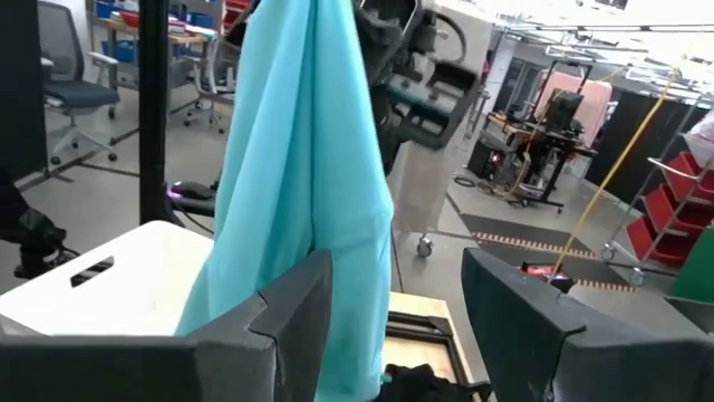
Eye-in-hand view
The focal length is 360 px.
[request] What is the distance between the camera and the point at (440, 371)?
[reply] I'd say 854 mm.
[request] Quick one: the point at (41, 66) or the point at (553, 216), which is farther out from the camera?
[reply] I'd go with the point at (553, 216).
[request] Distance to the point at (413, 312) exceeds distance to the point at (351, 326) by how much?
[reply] Around 897 mm deeper.
